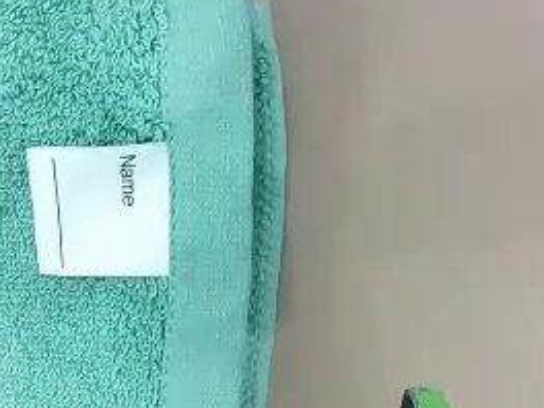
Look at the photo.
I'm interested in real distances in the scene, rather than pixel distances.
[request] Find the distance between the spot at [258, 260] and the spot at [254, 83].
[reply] Approximately 4.1 centimetres.
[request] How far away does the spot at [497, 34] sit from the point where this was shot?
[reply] Approximately 16.5 centimetres.
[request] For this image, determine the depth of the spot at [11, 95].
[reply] Approximately 15.6 centimetres.
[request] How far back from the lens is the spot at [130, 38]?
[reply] Approximately 15.0 centimetres.
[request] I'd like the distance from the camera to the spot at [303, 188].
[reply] Approximately 17.2 centimetres.
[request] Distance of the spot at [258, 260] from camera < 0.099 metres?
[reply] No.
